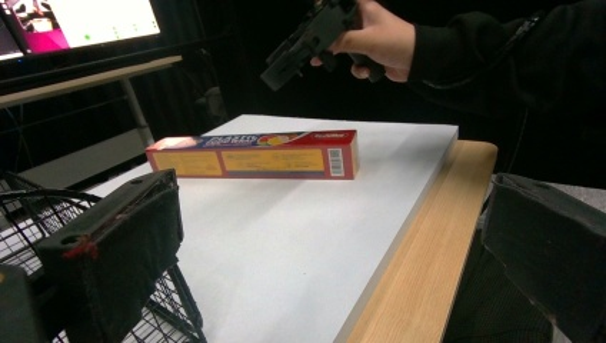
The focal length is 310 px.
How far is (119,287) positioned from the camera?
63mm

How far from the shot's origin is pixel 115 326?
62 mm

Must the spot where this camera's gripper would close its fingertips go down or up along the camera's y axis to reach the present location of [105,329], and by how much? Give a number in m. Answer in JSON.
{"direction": "down", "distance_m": 0.023}

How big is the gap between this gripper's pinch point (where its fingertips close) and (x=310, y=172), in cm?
32.1

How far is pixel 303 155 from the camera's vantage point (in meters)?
0.424

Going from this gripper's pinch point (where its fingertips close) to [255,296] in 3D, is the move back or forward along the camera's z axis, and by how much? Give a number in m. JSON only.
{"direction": "forward", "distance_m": 0.155}

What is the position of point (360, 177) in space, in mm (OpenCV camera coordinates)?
(78, 8, 423)

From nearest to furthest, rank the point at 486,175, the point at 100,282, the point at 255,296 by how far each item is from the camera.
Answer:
the point at 100,282 → the point at 255,296 → the point at 486,175

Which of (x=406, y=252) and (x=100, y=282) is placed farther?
(x=406, y=252)

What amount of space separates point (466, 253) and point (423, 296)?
7.2 cm

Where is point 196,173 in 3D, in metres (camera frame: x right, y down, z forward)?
(-0.172, 0.003, 0.500)

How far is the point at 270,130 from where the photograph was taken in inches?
25.70

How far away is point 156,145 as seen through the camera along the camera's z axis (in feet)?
1.712

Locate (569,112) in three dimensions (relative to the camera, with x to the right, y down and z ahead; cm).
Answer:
(28.9, -6.5, 33.4)

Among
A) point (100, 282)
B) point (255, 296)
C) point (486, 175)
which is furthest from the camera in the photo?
point (486, 175)

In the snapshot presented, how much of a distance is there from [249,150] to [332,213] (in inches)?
6.36

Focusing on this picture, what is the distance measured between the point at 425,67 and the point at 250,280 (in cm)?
28.9

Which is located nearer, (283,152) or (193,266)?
(193,266)

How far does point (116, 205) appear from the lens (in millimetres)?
69

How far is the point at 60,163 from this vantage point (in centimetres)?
164.5

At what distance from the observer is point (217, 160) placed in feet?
1.553

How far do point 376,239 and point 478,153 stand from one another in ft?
0.868

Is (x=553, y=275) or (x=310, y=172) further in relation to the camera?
(x=310, y=172)

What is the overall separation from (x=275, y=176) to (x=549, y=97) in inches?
13.37

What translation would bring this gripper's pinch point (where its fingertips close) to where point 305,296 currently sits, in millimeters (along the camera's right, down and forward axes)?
(-8, 98, 148)

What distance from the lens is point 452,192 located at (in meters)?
0.392

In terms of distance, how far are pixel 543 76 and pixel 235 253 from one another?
0.369m
